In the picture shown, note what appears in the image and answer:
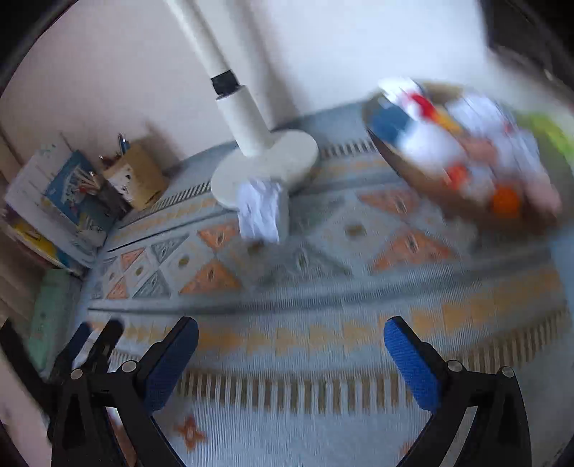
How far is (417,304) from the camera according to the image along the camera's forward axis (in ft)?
0.481

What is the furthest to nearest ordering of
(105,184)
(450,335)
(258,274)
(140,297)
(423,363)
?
1. (105,184)
2. (140,297)
3. (258,274)
4. (450,335)
5. (423,363)

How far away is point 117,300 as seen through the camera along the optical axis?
0.266 meters

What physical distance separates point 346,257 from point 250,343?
11.0 centimetres

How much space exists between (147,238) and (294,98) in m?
0.329

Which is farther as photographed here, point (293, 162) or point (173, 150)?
point (173, 150)

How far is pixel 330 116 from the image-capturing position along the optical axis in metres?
0.298

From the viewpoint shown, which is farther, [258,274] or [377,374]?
[258,274]

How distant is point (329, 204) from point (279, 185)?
0.195ft

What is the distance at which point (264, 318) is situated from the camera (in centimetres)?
18.2

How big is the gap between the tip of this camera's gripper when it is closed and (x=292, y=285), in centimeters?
6.2

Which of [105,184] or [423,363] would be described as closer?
[423,363]

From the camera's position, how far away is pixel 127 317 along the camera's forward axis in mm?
239

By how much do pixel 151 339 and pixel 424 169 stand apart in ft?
1.041

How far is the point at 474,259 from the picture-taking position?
0.471ft

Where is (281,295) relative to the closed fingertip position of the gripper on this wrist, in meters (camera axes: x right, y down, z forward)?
(-0.008, -0.001, 0.060)

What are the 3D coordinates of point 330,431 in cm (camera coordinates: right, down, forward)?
(3.0, 12.7, 11.8)

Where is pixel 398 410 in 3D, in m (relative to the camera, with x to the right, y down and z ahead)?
(0.076, 0.109, 0.111)

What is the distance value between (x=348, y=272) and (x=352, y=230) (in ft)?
0.142

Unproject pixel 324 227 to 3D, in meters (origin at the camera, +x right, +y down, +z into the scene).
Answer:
(0.034, -0.025, 0.211)

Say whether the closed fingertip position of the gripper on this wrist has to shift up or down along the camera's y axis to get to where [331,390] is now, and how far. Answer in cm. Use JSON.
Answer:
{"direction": "down", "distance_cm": 6.2}

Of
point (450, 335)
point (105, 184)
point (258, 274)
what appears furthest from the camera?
point (105, 184)

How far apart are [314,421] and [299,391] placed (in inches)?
1.06

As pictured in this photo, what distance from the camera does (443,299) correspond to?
140 mm

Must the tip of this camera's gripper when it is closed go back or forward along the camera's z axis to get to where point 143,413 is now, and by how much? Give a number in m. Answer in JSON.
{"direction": "back", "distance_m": 0.087}

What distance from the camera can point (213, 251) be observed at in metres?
0.243

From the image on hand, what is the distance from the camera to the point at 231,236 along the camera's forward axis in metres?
0.246
